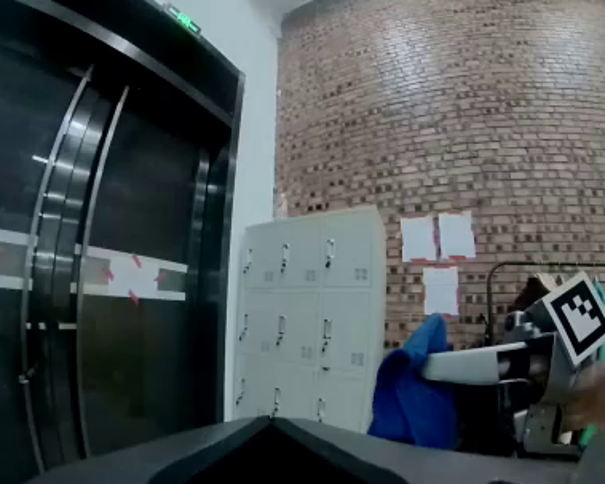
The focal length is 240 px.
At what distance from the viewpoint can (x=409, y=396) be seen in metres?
0.19

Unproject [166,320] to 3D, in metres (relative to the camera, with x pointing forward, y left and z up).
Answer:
(1.295, 0.842, -0.463)

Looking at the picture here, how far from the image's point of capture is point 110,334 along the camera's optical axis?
97.5cm

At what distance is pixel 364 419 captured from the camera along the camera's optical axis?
1.02m

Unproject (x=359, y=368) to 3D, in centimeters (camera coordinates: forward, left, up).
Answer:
(112.4, -31.1, -63.8)

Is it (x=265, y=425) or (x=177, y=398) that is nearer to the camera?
(x=265, y=425)

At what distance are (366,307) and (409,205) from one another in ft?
2.80

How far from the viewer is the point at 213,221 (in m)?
1.63

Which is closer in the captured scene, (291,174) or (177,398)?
(177,398)

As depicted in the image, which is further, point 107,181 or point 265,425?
point 107,181

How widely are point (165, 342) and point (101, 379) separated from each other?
0.44m

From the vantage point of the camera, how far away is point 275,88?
258.8 centimetres

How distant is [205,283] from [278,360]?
2.329ft

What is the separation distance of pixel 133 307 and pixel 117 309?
9.6 centimetres

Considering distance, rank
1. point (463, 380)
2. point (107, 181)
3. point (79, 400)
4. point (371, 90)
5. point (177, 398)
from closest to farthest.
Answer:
1. point (463, 380)
2. point (79, 400)
3. point (107, 181)
4. point (177, 398)
5. point (371, 90)

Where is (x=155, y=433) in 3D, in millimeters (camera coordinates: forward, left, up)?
(1014, 899, -1149)

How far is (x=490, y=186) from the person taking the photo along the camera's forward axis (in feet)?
4.72

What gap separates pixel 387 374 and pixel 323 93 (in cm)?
262.6

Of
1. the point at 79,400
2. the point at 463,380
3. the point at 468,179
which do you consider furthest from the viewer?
the point at 468,179

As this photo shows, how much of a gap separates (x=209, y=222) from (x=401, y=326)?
1477 mm

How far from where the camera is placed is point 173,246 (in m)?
1.44

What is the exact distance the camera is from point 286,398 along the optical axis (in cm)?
123.6

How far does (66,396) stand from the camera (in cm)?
66.9
